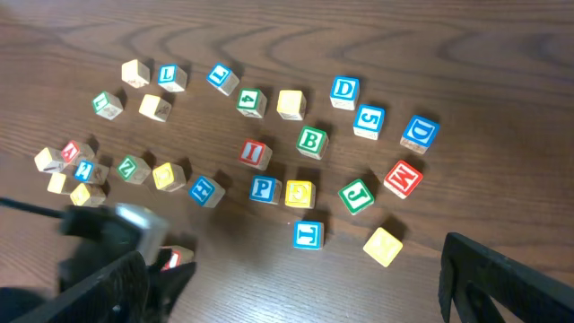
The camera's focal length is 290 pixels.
To centre the yellow block located at column 164, row 178 in a zoomed-in view, which direction should the view window pan, right or left?
(A) right
(B) left
B
To move the yellow block located at column 164, row 178 farther from the frame's centre, would a left or right pan of the camera help?
(A) right
(B) left
A
